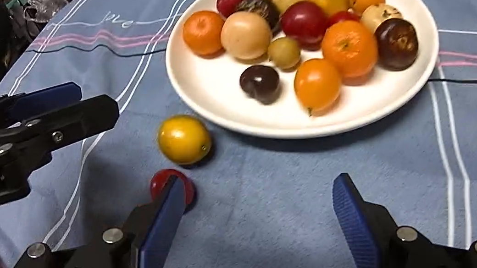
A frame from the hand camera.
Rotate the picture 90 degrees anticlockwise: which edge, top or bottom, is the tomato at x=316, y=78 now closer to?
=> Top
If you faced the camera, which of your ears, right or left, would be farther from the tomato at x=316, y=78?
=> Right
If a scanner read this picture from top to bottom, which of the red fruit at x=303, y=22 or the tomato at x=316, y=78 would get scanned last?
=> The tomato
